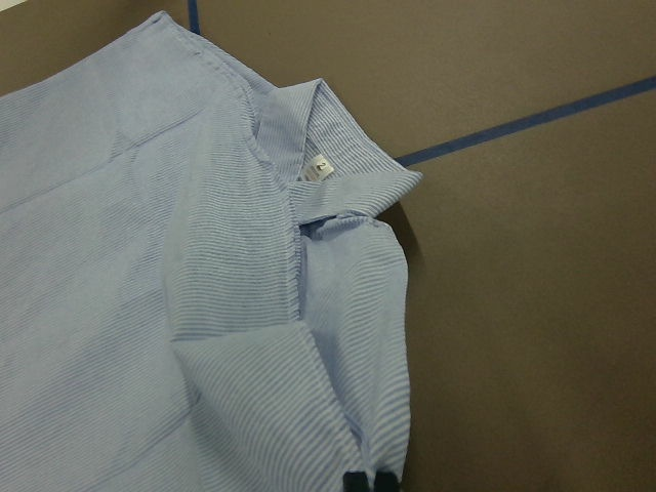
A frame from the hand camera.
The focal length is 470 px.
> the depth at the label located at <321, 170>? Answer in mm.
Roughly 354 millimetres.
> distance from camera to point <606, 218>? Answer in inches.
11.7 inches.
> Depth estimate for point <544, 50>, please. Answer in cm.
Roughly 36.2 centimetres.
